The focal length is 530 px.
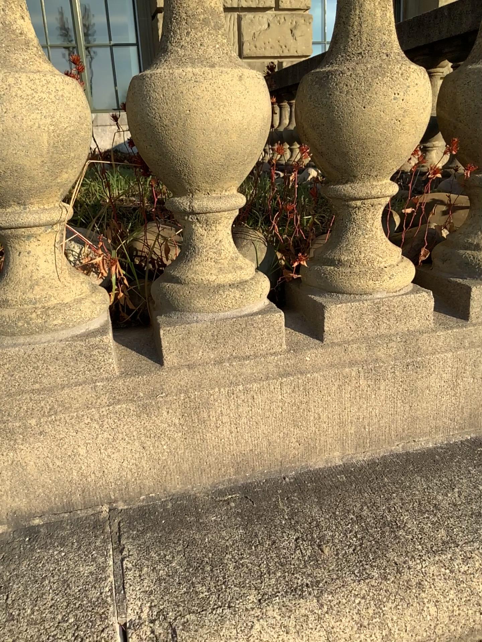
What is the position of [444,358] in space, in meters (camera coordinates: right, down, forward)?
(0.33, 0.07, 0.87)

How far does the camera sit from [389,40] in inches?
30.4

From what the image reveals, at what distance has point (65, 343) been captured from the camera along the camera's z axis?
737 millimetres

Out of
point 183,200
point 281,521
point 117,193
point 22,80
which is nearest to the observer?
point 22,80

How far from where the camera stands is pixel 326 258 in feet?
2.90

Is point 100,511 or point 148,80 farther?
point 100,511

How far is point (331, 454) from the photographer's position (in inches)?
33.9

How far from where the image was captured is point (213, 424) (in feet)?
2.59

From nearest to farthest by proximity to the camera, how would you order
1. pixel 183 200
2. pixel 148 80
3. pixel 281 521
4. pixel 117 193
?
pixel 148 80 < pixel 281 521 < pixel 183 200 < pixel 117 193

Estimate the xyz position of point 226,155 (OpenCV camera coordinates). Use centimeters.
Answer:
(-2, -22, 73)

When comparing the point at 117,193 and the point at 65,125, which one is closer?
the point at 65,125

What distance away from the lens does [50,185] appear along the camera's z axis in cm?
70

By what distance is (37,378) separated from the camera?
28.7 inches

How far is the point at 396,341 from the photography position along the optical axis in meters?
0.85

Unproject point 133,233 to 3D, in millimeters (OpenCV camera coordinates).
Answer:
(-197, -149, 987)

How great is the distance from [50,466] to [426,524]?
1.74ft

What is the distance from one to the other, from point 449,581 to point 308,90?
0.70m

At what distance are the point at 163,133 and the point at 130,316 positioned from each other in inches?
13.4

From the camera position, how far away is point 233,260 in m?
0.81

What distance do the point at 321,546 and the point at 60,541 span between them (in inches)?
13.8

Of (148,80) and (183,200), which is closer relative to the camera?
(148,80)

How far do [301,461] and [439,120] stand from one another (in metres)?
0.61

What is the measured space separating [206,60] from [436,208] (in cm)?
55
